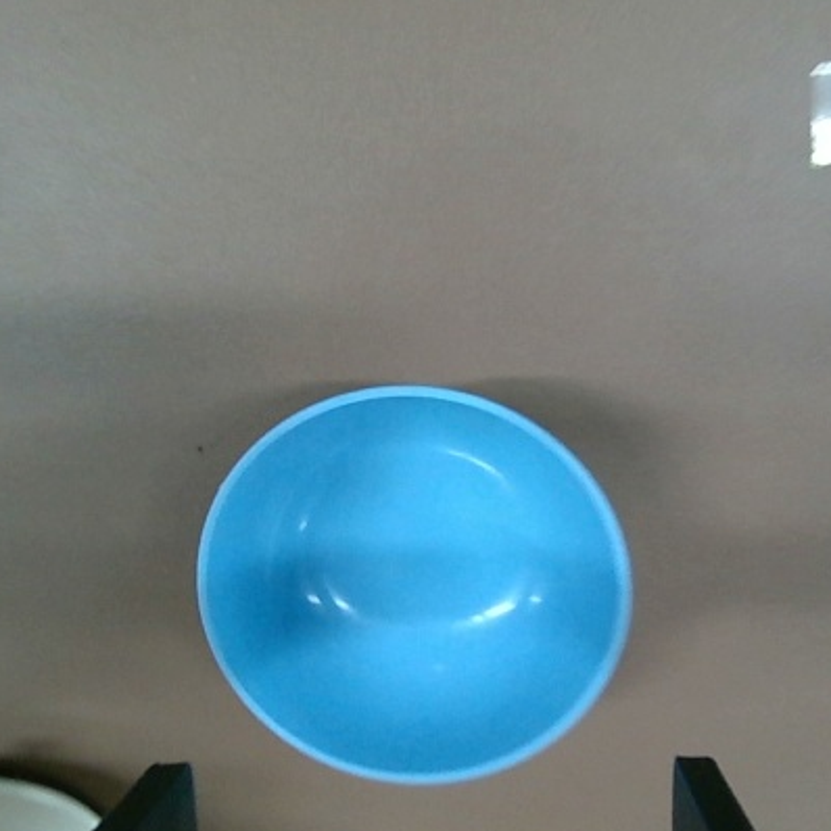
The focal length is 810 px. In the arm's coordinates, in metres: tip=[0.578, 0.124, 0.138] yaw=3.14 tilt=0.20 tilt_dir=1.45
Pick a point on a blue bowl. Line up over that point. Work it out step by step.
Blue bowl: pixel (414, 566)
Spot straight below the gripper: (469, 533)
Offset right in the image ≈ -0.021 m
Offset up in the image ≈ -0.013 m
Image right, in the arm's axes = (cos(yaw), sin(yaw)) = (cos(3.14), sin(3.14)) = (-1.000, 0.002)
Image up, in the arm's axes = (-sin(yaw), cos(yaw)) = (-0.002, -1.000)
Move = offset right × image right + offset up × image up = -0.021 × (-1.000, 0.002) + (-0.013) × (-0.002, -1.000) = (0.021, 0.013) m
Goal = tip + move = (0.578, 0.124) + (0.021, 0.013) = (0.599, 0.137) m
Length of the move = √(0.021² + 0.013²) = 0.025 m
Lined up to begin with (within 0.02 m)? 0.025 ≥ 0.02, so no
